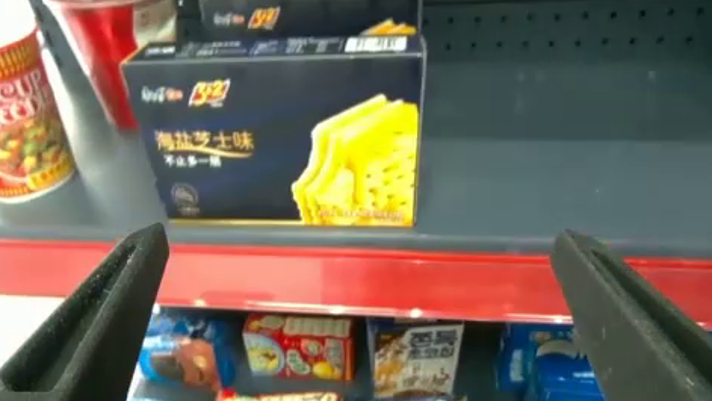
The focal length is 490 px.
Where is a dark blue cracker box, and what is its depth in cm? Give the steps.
Position in the image: (383, 17)
Opposite edges: (201, 15), (419, 15)
Size in the image = 419 - 201 = 218 px
Real size ≈ 15.9 cm
Distance from the camera = focal length * real size / size in the image = 490 * 15.9 / 218 = 35.7 cm
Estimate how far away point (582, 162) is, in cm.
34.6
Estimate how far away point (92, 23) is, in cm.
37.0
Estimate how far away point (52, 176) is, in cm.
36.6
